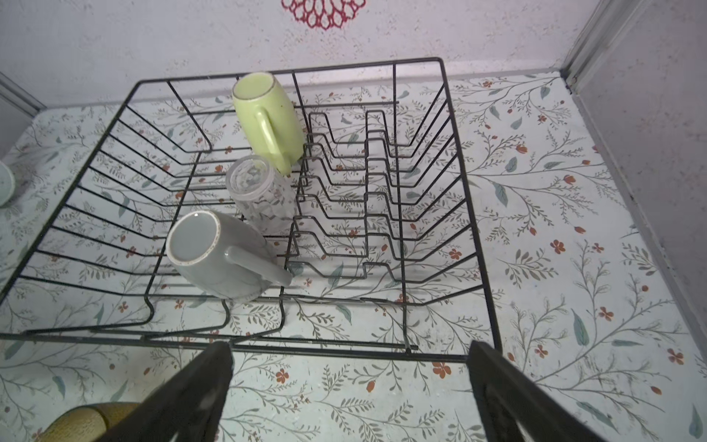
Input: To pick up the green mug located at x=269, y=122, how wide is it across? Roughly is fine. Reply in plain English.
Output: Around 74 mm across.
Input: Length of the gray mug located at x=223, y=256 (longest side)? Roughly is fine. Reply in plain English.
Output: 119 mm.
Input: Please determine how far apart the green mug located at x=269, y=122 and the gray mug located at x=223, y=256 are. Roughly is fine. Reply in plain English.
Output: The distance is about 175 mm.
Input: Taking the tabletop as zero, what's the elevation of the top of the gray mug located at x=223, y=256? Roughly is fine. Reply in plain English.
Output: Its top is 131 mm up.
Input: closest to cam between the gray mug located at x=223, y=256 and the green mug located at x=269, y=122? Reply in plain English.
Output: That would be the gray mug.
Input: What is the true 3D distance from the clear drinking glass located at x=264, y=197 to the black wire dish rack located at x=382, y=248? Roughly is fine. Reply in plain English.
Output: That's roughly 165 mm.
